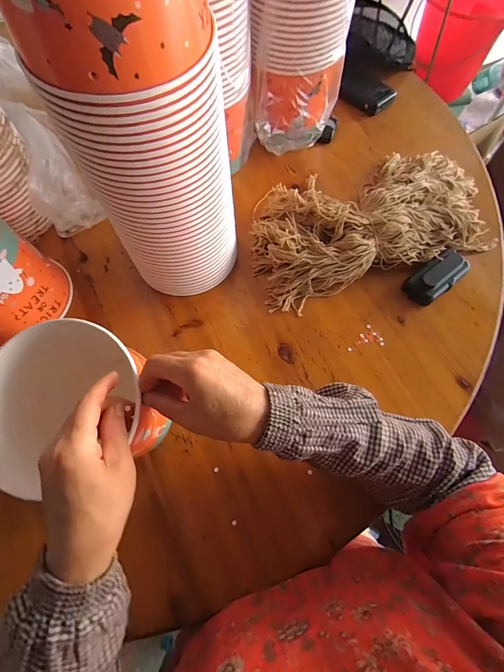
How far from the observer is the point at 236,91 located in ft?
1.487

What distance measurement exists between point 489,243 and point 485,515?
0.435 metres

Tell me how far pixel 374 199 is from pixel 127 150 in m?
0.359

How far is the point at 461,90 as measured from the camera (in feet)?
4.249

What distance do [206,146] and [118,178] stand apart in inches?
4.13

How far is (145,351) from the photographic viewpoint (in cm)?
45.9

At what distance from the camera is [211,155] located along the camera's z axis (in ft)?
1.206

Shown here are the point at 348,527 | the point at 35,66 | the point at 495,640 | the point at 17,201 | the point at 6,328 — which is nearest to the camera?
the point at 495,640

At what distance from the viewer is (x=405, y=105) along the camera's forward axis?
650 mm

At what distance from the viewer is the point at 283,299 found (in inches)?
19.05

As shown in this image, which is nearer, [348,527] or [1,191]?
[348,527]

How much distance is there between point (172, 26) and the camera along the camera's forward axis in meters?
0.245

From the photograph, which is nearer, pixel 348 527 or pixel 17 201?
pixel 348 527

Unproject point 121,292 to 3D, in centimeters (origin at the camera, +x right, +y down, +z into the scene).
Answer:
(-20.7, -7.0, 50.3)

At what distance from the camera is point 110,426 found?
0.842 ft

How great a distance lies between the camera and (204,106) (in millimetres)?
324

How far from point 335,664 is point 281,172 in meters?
0.658

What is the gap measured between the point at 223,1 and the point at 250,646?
644 millimetres

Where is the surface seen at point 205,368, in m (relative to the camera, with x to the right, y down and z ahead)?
(-0.037, 0.026, 0.255)

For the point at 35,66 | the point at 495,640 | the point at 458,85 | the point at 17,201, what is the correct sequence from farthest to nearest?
the point at 458,85, the point at 17,201, the point at 35,66, the point at 495,640

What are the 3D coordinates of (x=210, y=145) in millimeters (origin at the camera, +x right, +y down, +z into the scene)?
(-47, -215, 358)

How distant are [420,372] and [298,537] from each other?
0.268m

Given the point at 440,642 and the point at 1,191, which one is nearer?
the point at 440,642
